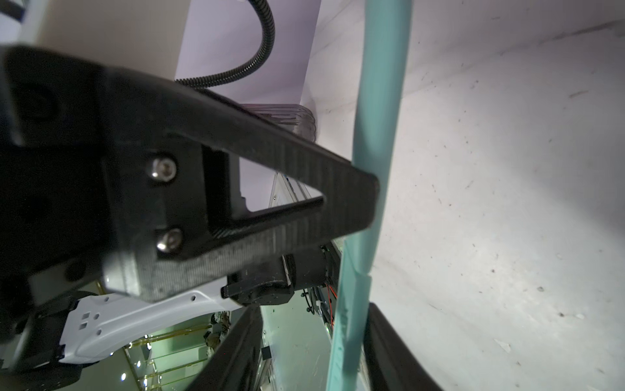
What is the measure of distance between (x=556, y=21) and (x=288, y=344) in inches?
23.74

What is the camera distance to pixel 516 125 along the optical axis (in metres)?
0.140

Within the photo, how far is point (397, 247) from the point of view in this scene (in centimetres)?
22.6

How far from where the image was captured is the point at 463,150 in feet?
0.553

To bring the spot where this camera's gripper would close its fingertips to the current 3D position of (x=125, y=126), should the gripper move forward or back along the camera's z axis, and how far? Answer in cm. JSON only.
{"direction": "back", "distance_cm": 3.5}

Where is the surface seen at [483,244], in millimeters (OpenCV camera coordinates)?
(125, 35, 157)

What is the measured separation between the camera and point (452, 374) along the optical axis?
6.95 inches

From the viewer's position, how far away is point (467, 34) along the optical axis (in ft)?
0.547

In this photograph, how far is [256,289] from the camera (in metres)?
0.285

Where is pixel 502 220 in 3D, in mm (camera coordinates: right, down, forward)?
(130, 18, 147)

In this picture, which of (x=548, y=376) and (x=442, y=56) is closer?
(x=548, y=376)

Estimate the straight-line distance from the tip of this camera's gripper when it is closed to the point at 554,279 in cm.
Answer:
14.3

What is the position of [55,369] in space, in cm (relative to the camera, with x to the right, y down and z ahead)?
(-28.8, 19.0, 25.0)

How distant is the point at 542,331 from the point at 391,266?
0.380 ft

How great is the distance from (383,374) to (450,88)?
194 millimetres

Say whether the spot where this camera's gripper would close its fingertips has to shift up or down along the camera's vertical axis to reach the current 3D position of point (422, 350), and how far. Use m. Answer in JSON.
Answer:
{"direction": "down", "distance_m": 0.085}

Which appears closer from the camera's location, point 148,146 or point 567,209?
point 148,146

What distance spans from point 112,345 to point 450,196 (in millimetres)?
411

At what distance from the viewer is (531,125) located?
0.134 metres

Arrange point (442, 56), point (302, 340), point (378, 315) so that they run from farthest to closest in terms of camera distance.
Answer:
point (302, 340) → point (442, 56) → point (378, 315)

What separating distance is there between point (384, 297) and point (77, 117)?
26.8 cm

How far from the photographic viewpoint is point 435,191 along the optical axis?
0.189 metres

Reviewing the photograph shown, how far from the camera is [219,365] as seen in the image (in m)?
0.064

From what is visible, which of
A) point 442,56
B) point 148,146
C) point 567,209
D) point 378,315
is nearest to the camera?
point 148,146

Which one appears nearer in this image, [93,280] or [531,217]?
[93,280]

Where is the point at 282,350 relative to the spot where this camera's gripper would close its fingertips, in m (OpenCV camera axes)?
(-0.067, 0.322, 0.457)

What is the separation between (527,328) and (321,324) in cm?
28.8
